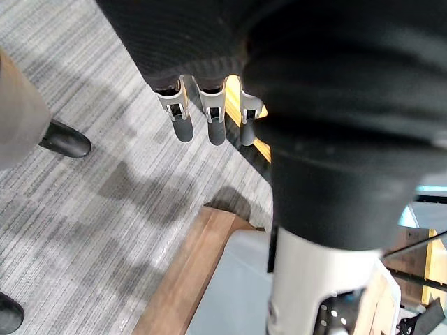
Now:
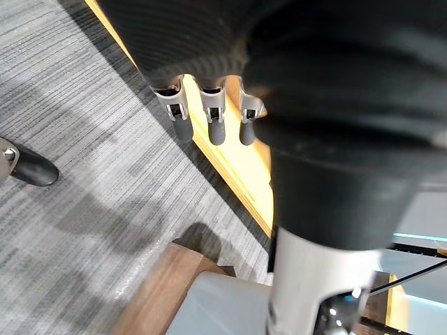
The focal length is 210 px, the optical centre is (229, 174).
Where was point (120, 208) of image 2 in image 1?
[152, 175]
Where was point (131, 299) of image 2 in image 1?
[173, 257]
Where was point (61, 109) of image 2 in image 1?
[81, 79]
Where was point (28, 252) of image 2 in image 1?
[77, 219]
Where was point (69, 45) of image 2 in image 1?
[78, 9]
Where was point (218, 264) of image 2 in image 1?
[250, 223]
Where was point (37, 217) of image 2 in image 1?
[79, 187]
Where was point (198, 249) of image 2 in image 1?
[230, 209]
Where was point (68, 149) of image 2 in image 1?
[95, 120]
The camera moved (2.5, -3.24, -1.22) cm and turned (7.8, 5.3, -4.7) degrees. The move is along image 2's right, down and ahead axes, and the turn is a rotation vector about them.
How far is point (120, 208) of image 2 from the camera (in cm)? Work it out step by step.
Match in image 1: (152, 175)
Lens distortion: small
With the camera's turn undone = (152, 175) rotated by (-7.8, -5.3, 4.7) degrees = (127, 197)
Disparity in y = 197 - 208 = -11 px
Pixels from centre = 197 - 174 = 23 px
Depth = (focal length · move down - pixels from centre · move ahead) / disparity = (210 · (-3.24) - 23 · (-1.22)) / (-11) = (-680.4 - (-28.06)) / (-11) = -652.34 / (-11) = 59.3 cm
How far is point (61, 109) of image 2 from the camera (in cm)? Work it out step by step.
Match in image 1: (81, 79)
Lens distortion: small
With the camera's turn undone = (81, 79) rotated by (-7.8, -5.3, 4.7) degrees = (67, 94)
Disparity in y = 94 - 109 = -15 px
Pixels from centre = 94 - 174 = -80 px
Depth = (focal length · move down - pixels from centre · move ahead) / disparity = (210 · (-3.24) - (-80) · (-1.22)) / (-15) = (-680.4 - 97.6) / (-15) = -778 / (-15) = 51.9 cm
